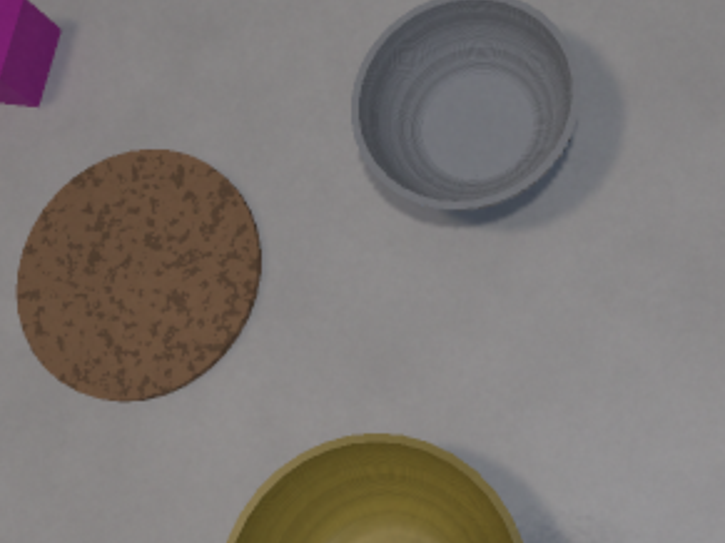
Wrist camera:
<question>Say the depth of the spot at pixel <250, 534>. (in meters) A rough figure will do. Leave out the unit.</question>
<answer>0.39</answer>
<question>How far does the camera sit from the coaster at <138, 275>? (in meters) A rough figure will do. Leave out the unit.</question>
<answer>0.45</answer>
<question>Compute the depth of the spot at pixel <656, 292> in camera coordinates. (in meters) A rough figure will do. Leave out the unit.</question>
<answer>0.40</answer>
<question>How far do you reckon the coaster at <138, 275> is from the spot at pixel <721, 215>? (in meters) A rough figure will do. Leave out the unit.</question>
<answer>0.23</answer>
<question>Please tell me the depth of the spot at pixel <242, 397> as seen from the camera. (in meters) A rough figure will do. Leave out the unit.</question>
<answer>0.43</answer>
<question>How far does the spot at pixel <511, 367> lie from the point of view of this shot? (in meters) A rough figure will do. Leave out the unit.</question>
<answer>0.40</answer>
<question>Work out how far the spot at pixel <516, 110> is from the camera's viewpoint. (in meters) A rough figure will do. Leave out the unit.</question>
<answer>0.43</answer>
